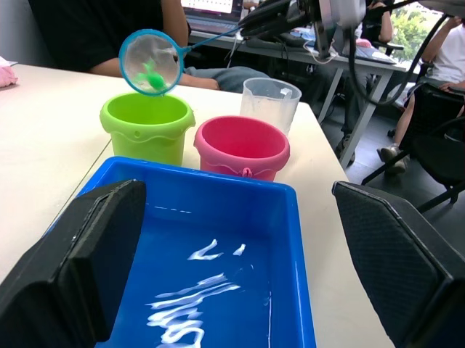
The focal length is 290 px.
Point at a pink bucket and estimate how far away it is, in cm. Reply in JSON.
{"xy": [243, 146], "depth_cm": 37.7}
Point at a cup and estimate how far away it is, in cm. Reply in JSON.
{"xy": [146, 126], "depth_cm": 30.6}
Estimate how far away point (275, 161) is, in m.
0.292
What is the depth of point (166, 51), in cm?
30.9
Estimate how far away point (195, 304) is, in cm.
22.8
